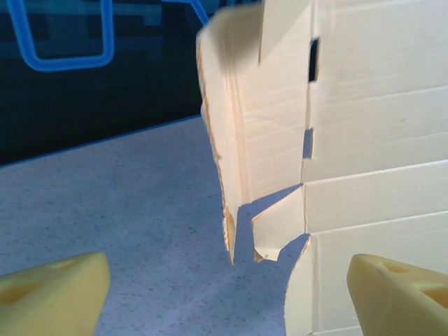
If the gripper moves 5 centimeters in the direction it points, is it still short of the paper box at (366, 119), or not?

yes

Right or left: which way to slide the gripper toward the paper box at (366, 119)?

right

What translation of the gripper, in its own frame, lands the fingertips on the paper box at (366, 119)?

7.2 centimeters to the right, then 3.1 centimeters up, then 7.1 centimeters forward

